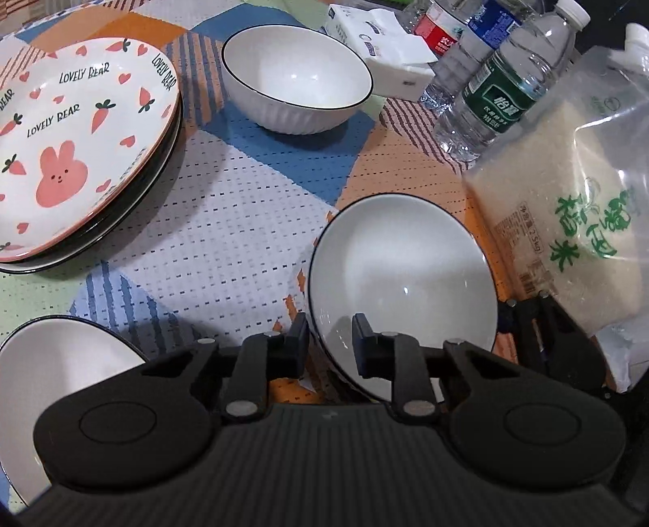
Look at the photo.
| pixel (402, 79) vs pixel (69, 244) nearer | pixel (69, 244) |
| line length pixel (69, 244) to pixel (289, 10) | 40.5 cm |
| relative depth pixel (478, 209) wrt pixel (132, 169) | 14.2 cm |
| more distant of pixel (289, 10) / pixel (234, 252) | pixel (289, 10) |
| camera-to-pixel (386, 122) distance | 28.4 cm |
